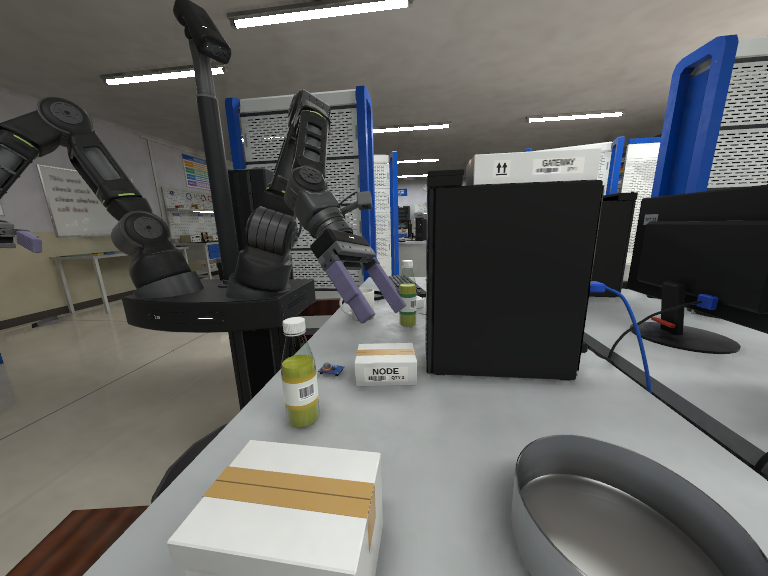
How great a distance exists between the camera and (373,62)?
293.3 cm

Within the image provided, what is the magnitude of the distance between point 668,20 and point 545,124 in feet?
8.745

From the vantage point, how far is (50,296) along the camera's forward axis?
3.652 m

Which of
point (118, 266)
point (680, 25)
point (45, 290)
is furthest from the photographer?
point (118, 266)

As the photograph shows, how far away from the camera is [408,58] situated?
287.8 cm

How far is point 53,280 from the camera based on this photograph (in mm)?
3682

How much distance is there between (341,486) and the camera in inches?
9.51

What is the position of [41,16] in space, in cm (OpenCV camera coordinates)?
(-265.2, -210.2, 219.2)

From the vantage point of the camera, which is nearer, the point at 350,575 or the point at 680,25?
the point at 350,575

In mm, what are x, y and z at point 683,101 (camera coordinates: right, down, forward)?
(1602, -998, 1514)

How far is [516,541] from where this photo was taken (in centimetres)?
27.1

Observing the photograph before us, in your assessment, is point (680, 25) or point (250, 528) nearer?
point (250, 528)

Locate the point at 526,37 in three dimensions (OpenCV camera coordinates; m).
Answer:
(1.307, -2.297, 2.595)

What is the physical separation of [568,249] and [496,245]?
0.399ft

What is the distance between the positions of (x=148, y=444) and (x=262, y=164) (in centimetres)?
172.2

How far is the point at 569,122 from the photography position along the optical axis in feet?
16.121

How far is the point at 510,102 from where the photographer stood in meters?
4.017

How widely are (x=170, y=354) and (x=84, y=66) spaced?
121.49 inches

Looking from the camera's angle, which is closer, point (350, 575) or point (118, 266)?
point (350, 575)

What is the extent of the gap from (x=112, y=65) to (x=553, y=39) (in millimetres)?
4334

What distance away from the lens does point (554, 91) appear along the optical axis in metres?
3.707

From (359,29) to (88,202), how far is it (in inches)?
175.31

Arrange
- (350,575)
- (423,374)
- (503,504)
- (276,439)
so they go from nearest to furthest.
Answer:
(350,575) < (503,504) < (276,439) < (423,374)
